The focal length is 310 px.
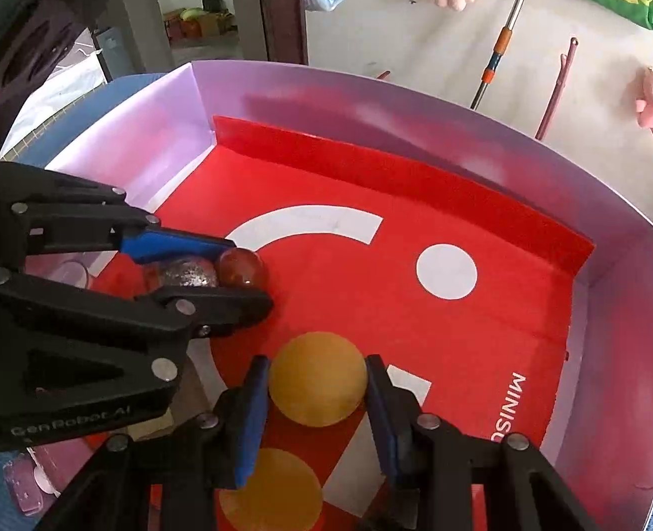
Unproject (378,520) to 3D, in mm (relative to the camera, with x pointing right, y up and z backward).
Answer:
(20, -89, -80)

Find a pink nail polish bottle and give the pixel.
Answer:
[27,490]

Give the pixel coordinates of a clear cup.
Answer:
(72,273)

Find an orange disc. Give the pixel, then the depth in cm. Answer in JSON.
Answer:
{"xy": [318, 378], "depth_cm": 10.5}

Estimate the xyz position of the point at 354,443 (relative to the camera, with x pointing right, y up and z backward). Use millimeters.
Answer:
(12, -71, -109)

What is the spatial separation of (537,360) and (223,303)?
145 millimetres

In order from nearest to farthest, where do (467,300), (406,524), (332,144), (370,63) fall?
1. (406,524)
2. (467,300)
3. (332,144)
4. (370,63)

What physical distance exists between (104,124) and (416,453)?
23.0 cm

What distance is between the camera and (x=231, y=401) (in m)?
0.09

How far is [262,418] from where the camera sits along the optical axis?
0.307ft

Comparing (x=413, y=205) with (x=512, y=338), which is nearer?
(x=512, y=338)

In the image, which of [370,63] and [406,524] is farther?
[370,63]

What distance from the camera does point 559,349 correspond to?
118mm

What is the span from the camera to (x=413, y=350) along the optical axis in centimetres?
12.9

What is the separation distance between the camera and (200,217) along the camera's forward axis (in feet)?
0.58

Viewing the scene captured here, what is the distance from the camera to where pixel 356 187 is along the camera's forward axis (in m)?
0.18

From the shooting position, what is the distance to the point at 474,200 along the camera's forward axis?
0.15 metres

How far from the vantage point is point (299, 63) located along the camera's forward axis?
54.4cm

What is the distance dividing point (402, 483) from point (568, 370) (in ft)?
0.37

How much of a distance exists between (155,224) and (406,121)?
0.13 metres
